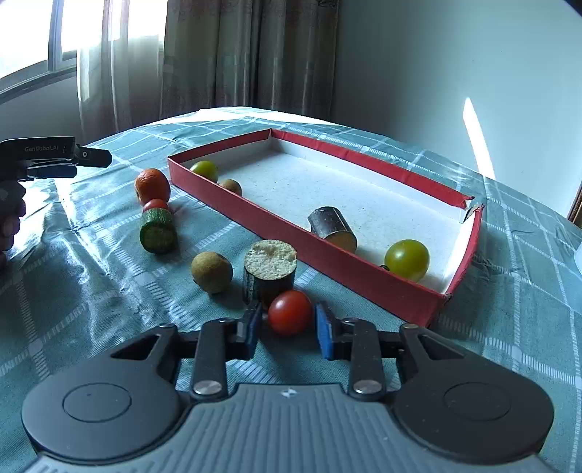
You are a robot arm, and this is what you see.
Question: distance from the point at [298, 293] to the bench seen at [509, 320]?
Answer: 18.3 centimeters

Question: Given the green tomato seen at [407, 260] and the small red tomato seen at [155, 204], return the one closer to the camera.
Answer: the green tomato

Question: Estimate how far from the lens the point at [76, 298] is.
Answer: 15.5 centimeters

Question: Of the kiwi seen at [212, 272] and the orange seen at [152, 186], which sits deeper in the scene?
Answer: the orange

